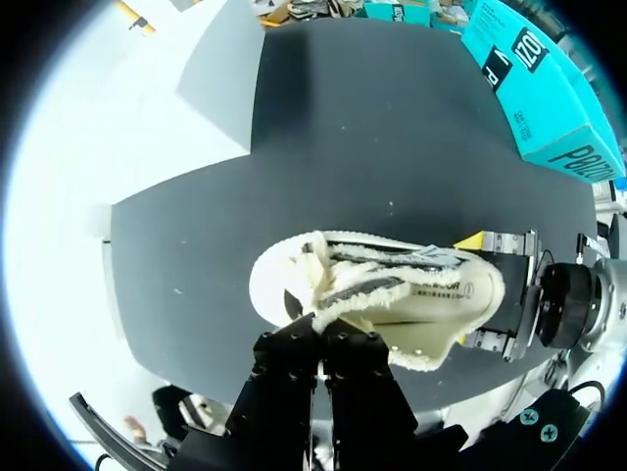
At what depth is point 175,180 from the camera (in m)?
0.249

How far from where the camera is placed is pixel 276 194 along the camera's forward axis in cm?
22.9

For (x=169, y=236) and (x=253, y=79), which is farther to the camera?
(x=169, y=236)

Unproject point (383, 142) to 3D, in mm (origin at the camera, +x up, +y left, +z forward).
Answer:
(114, -74, 212)

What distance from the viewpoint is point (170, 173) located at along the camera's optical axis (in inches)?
8.93

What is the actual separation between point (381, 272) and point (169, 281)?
300 millimetres

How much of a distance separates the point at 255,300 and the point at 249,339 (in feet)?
0.299

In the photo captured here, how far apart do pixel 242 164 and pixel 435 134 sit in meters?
0.244

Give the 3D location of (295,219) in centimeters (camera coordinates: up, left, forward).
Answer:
(2.4, 2.6, 22.6)

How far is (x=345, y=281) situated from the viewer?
0.131m

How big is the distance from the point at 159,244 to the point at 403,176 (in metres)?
0.359

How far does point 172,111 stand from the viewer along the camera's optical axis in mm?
107

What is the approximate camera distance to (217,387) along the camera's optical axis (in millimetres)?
248

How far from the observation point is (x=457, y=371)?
0.198 m

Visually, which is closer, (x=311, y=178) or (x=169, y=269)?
(x=311, y=178)

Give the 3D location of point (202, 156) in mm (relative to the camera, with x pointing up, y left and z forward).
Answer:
(101, 139, 203)

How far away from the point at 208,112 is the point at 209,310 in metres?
0.240

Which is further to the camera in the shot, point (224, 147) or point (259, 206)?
point (259, 206)

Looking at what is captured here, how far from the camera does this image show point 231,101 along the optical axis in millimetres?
170

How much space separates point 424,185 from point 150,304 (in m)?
0.458

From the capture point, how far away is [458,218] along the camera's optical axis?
0.201m
